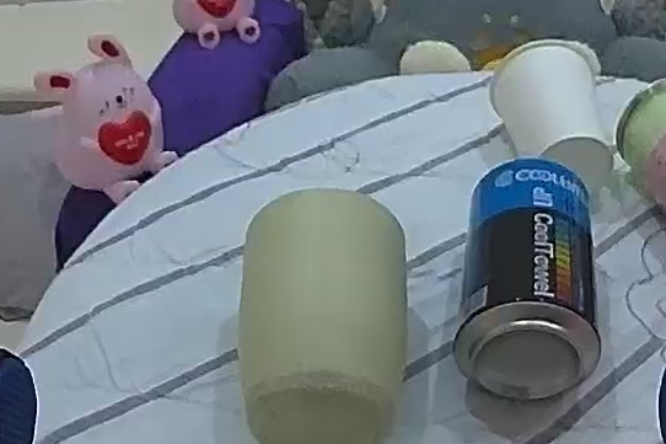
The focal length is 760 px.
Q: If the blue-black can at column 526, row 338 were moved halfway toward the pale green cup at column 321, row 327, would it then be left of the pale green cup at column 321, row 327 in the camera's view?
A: no
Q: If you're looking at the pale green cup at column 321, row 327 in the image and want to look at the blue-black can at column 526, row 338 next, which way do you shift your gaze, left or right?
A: right
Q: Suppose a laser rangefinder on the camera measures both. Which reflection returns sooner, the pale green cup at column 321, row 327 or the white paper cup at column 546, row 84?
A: the pale green cup
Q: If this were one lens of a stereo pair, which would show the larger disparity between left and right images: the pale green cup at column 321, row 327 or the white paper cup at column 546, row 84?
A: the pale green cup
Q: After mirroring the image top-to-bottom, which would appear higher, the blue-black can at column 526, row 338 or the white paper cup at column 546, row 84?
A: the blue-black can
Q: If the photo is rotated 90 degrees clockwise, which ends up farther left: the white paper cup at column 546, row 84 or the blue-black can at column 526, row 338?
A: the blue-black can
